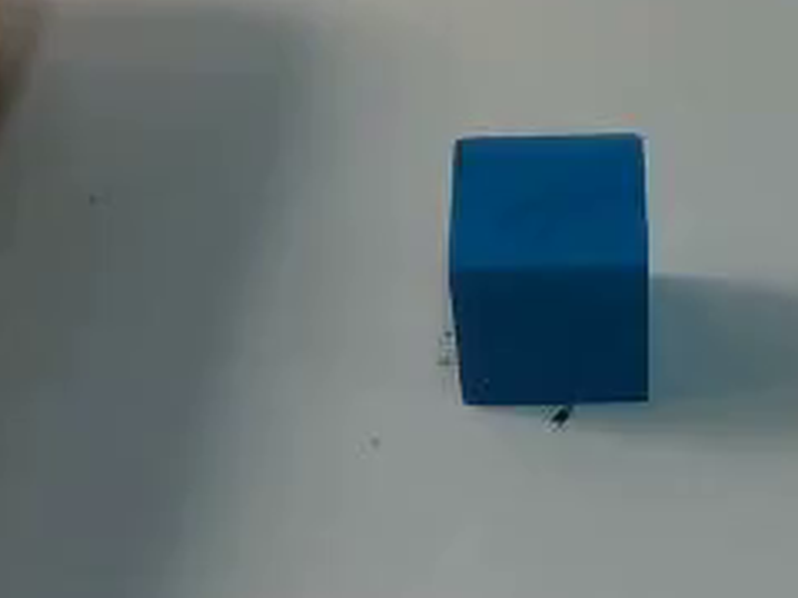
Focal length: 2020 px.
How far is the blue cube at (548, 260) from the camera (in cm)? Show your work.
Real span ≈ 6.8 cm
Edges: (548, 137), (548, 403)
Span in the image = 403 - 137 = 266 px
Distance from the camera = focal length * real span / span in the image = 2020 * 6.8 / 266 = 51.6 cm
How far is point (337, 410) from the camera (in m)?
0.52
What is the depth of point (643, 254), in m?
0.49
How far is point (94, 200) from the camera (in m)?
0.58
